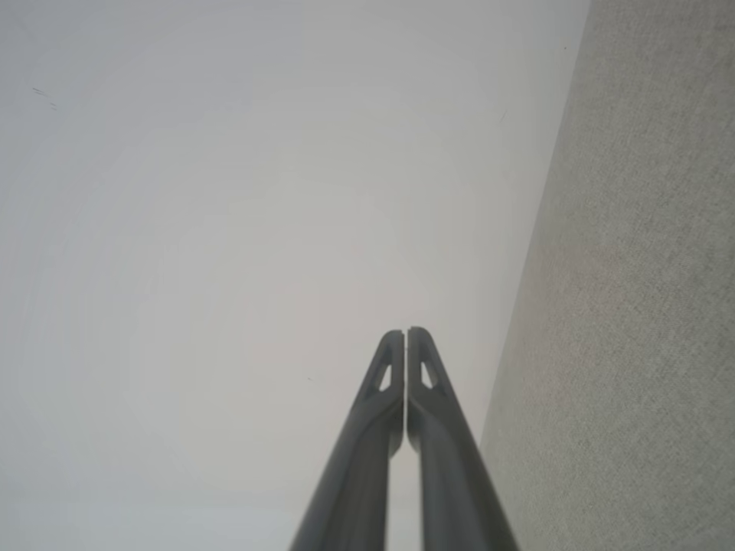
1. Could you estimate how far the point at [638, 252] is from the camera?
Looks like 19.3cm.
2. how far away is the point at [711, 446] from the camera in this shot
14.4cm or so.
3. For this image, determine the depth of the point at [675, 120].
Approximately 16.8cm.
